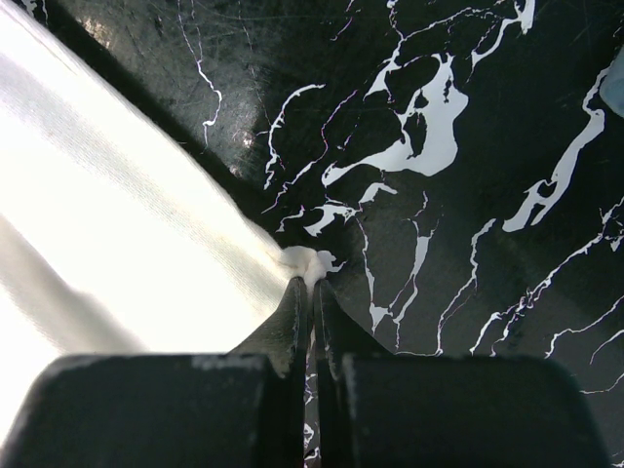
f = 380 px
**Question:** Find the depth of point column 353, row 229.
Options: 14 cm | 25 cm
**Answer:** 14 cm

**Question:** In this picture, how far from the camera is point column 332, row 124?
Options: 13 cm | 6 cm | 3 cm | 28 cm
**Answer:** 13 cm

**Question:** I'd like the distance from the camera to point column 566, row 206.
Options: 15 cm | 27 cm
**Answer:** 15 cm

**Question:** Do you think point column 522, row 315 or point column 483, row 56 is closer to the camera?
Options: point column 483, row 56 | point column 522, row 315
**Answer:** point column 483, row 56

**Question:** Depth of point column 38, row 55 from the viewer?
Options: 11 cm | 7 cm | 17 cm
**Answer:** 11 cm

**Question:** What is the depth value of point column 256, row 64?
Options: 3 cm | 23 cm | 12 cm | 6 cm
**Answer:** 12 cm

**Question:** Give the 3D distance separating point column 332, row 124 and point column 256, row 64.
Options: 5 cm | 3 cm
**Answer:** 3 cm

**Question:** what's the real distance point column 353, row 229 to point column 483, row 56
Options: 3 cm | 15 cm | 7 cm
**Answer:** 7 cm

